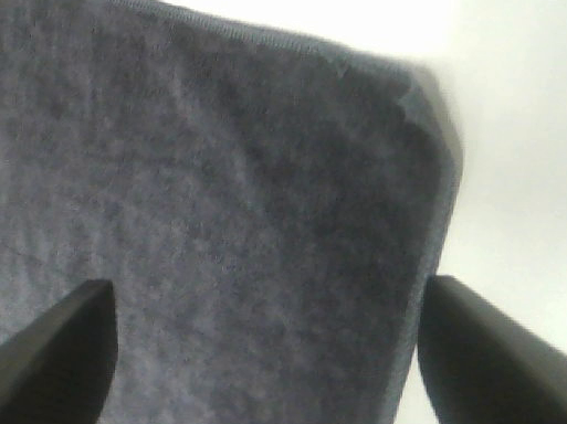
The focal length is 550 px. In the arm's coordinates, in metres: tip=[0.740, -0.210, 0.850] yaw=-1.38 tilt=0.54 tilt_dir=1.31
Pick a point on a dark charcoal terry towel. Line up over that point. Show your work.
Dark charcoal terry towel: at (254, 177)
Going straight down, the gripper lands at: (390, 221)
Error right in the image ~ -0.059 m
Error up in the image ~ 0.012 m
Image right, in the arm's axes = (cos(yaw), sin(yaw)) = (cos(-1.38), sin(-1.38)) = (0.190, -0.982)
Image up, in the arm's axes = (-sin(yaw), cos(yaw)) = (0.982, 0.190)
Move = error right * image right + error up * image up = -0.059 * (0.190, -0.982) + 0.012 * (0.982, 0.190) = (0.001, 0.060) m
New position = tip + move = (0.740, -0.210) + (0.001, 0.060) = (0.741, -0.150) m
Distance to move = sqrt(0.001**2 + 0.060**2) = 0.060 m
Lined up before moving (within 0.02 m)? 0.060 >= 0.02, so no
